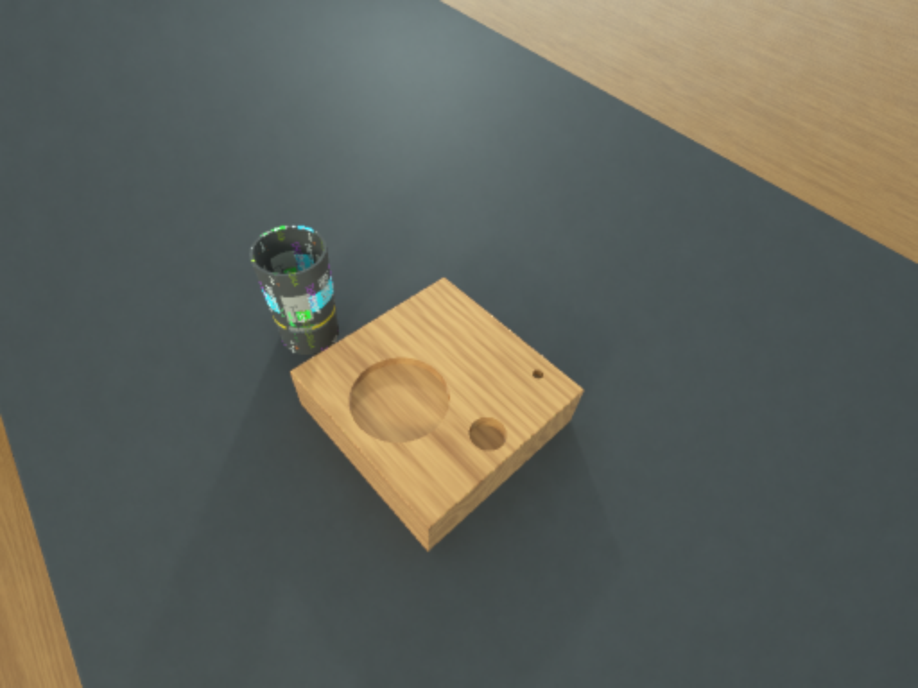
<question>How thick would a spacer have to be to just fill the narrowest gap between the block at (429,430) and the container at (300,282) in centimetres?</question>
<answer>approximately 2 cm</answer>
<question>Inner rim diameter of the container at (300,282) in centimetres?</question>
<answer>approximately 4 cm</answer>
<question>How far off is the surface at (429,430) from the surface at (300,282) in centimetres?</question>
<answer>approximately 10 cm</answer>
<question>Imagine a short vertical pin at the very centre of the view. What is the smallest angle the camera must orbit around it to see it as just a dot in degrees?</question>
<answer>approximately 38°</answer>
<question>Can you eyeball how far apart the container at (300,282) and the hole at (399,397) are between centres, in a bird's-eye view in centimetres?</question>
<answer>approximately 9 cm</answer>
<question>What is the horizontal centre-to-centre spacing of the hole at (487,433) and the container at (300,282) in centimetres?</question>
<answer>approximately 13 cm</answer>
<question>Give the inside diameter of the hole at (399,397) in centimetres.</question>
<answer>approximately 5 cm</answer>
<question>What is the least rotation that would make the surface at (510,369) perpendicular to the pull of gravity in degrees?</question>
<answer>approximately 0°</answer>
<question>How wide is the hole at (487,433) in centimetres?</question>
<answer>approximately 2 cm</answer>
